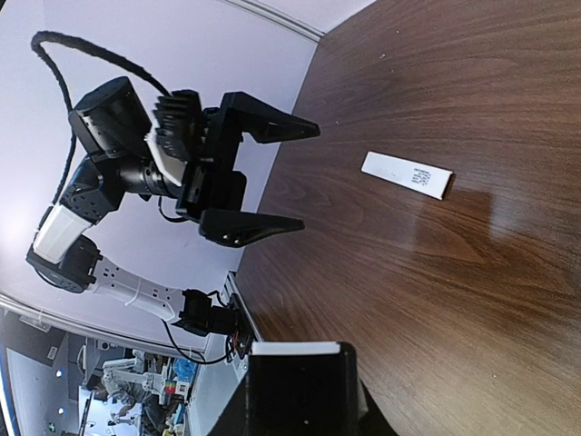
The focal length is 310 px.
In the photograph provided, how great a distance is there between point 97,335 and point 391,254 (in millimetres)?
858

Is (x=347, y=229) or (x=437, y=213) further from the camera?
(x=347, y=229)

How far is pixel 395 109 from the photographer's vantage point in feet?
1.227

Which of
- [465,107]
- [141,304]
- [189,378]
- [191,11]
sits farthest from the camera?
[189,378]

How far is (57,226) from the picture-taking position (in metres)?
0.324

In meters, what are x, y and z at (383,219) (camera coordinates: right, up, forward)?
(0.101, -0.004, 0.341)

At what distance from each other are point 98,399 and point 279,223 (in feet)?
15.171

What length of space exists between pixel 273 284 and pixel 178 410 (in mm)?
1772

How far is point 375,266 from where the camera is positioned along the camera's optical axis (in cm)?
33.1

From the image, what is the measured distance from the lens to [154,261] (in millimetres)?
772

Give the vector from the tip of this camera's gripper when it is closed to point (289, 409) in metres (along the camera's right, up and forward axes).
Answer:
(-0.003, 0.016, -0.038)

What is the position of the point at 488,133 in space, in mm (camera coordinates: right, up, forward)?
(175, 75, 234)

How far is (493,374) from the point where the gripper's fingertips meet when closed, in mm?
174

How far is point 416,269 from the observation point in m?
0.276

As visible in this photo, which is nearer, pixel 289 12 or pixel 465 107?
pixel 465 107

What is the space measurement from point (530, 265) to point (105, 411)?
4.582 meters

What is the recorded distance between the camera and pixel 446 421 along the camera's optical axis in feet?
0.615

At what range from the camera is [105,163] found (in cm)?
27.3

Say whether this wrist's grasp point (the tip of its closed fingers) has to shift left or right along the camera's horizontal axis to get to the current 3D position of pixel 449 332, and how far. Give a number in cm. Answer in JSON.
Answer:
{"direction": "right", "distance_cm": 12.6}

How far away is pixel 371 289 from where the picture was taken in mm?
325

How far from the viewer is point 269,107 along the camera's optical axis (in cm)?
25.2

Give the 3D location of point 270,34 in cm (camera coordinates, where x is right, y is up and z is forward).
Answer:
(-7.0, 51.1, 76.7)

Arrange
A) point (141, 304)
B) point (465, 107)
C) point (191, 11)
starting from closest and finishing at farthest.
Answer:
point (465, 107), point (141, 304), point (191, 11)

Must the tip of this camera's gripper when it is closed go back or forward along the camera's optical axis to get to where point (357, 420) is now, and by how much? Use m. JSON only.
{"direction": "back", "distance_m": 0.034}

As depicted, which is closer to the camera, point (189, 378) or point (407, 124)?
point (407, 124)

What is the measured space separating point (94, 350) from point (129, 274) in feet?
2.247

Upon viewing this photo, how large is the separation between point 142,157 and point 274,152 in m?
0.554
